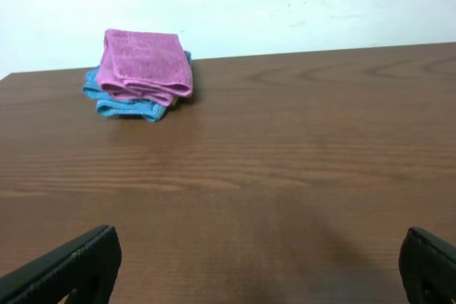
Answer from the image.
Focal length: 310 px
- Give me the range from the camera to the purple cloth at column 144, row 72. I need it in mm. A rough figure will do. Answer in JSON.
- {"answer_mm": 418}
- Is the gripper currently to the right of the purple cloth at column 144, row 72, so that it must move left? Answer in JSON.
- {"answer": true}
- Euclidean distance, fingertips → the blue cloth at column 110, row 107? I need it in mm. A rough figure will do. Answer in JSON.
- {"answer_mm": 405}
